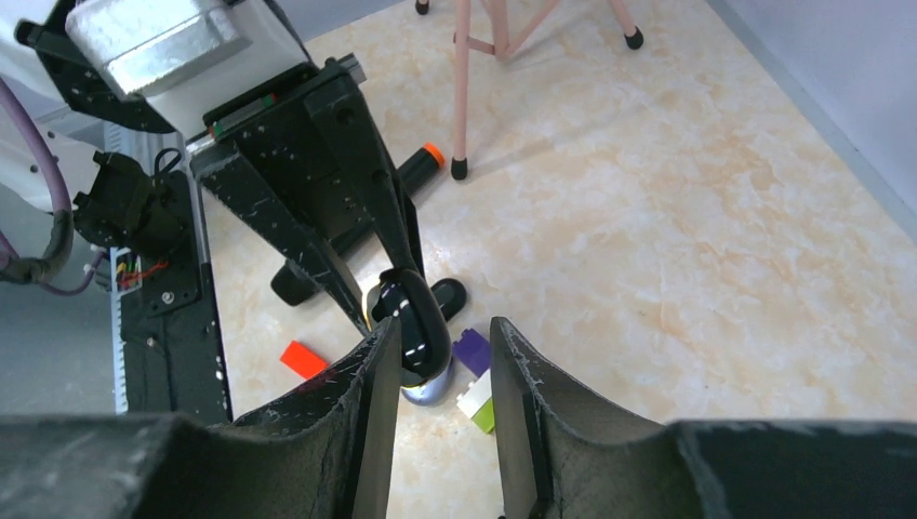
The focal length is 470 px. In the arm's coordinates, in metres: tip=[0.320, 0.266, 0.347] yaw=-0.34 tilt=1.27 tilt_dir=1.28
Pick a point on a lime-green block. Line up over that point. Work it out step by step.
Lime-green block: at (482, 418)
Going straight down, the gripper lands at: (498, 417)
Offset right in the picture ≈ -0.013 m
Offset up in the picture ≈ -0.003 m
Picture right, in the arm's axes = (cos(yaw), sin(yaw)) = (cos(-0.34), sin(-0.34)) = (0.943, -0.333)
Picture up, in the arm's axes = (-sin(yaw), cos(yaw)) = (0.333, 0.943)
Move = offset right · picture right + offset up · picture up = -0.013 · (0.943, -0.333) + (-0.003) · (0.333, 0.943) = (-0.013, 0.002) m
Target = tip + move = (0.320, 0.266) + (-0.013, 0.002) = (0.307, 0.268) m
Distance to move = √((-0.013)² + 0.002²) = 0.013 m
Already lined up (within 0.02 m)? 0.013 < 0.02, so yes
